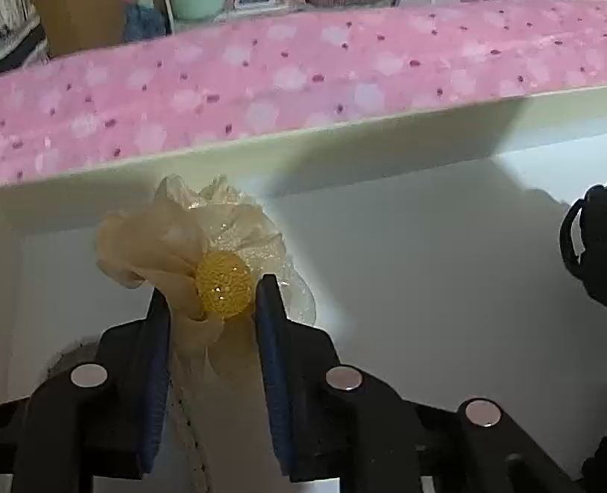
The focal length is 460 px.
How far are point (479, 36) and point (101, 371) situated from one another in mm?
248

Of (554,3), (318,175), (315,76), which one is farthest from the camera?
(554,3)

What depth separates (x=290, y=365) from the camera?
0.089m

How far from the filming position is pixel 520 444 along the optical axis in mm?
68

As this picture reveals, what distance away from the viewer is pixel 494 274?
16.5cm

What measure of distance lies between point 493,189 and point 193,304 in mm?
133

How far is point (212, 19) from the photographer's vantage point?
759 millimetres

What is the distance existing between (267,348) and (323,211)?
0.088m

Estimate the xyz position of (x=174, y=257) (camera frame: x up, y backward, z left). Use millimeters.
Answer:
(-3, -115, 33)

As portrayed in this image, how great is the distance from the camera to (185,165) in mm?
158

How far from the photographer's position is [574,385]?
143 millimetres

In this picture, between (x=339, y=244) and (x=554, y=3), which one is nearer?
(x=339, y=244)

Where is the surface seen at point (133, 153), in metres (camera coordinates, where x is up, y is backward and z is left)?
(0.041, -0.195, 0.076)

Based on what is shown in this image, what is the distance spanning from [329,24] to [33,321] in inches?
8.16

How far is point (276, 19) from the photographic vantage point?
0.781 feet

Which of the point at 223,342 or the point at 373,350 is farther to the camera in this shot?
the point at 373,350

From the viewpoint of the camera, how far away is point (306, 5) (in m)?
0.767

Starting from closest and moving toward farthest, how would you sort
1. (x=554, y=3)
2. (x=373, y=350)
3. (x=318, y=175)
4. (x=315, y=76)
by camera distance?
1. (x=373, y=350)
2. (x=318, y=175)
3. (x=315, y=76)
4. (x=554, y=3)

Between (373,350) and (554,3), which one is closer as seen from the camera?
(373,350)

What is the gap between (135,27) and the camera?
0.773 metres

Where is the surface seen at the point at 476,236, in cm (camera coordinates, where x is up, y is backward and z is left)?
(0.2, -17.3, -6.9)

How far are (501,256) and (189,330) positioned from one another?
120 mm

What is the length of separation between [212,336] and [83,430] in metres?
0.052
